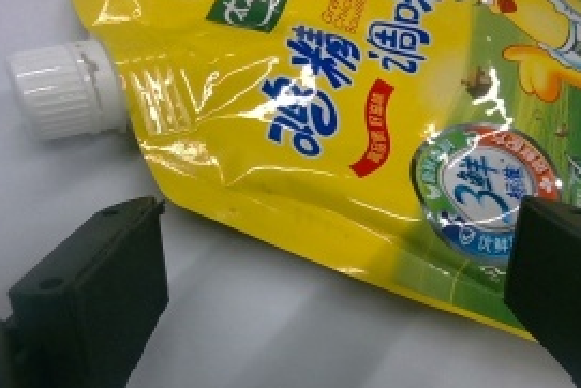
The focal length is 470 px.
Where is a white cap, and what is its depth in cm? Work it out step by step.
Pixel: (61, 91)
Endpoints: (18, 100), (119, 81)
Apparent span = sqrt((119 - 18)^2 + (100 - 81)^2) = 103 px
Real span: about 2.1 cm
Depth = focal length * real span / apparent span = 470 * 2.1 / 103 = 9.6 cm
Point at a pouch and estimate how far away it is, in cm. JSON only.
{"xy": [389, 121], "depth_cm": 13.2}
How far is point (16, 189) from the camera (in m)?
0.109
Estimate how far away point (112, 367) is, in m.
0.072
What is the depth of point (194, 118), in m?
0.116
